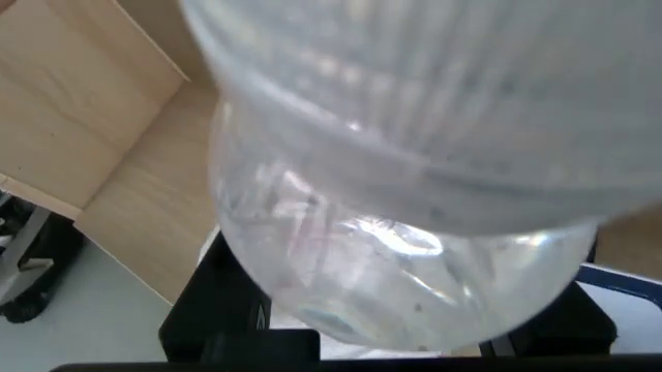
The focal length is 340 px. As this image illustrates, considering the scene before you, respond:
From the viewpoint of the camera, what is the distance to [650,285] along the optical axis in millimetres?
232

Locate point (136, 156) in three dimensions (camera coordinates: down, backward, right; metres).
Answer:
(-0.054, -0.619, -0.357)

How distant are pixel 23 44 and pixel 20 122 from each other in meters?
0.11

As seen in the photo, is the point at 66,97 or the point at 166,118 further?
the point at 166,118

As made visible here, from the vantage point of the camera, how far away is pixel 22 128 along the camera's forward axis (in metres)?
0.48

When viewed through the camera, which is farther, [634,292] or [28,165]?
[28,165]

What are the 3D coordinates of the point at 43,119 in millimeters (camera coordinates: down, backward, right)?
(-100, -500, -428)

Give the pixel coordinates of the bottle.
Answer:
[393,238]

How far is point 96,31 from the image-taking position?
0.52m

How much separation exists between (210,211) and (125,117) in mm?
264

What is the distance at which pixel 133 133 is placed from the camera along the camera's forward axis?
60.7 centimetres

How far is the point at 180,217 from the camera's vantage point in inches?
19.68

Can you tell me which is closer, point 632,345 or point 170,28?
point 632,345

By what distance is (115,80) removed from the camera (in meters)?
0.56

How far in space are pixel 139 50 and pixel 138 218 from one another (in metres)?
0.29

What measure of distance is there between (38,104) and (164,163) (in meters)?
0.19

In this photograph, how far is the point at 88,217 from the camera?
1.875ft

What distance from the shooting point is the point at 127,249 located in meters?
0.50
